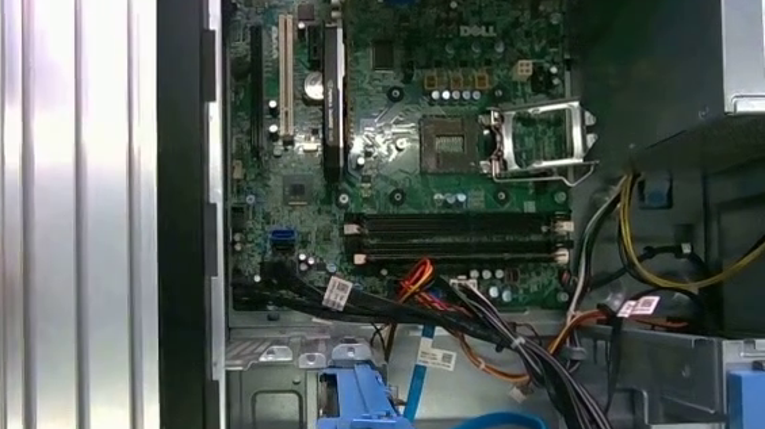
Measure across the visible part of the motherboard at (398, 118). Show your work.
Real size ≈ 19.8 cm
Edge pixels: (398, 4), (400, 274)
Size in the image = sqrt((400 - 398)^2 + (274 - 4)^2) = 270 px
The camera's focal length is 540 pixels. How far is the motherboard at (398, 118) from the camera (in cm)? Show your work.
Distance from the camera = focal length * real size / size in the image = 540 * 19.8 / 270 = 39.6 cm
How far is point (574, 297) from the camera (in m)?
0.376
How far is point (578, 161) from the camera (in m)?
0.363
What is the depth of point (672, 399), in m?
0.276
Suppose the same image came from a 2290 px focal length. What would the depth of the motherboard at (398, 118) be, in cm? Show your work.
Distance from the camera = focal length * real size / size in the image = 2290 * 19.8 / 270 = 167.9 cm
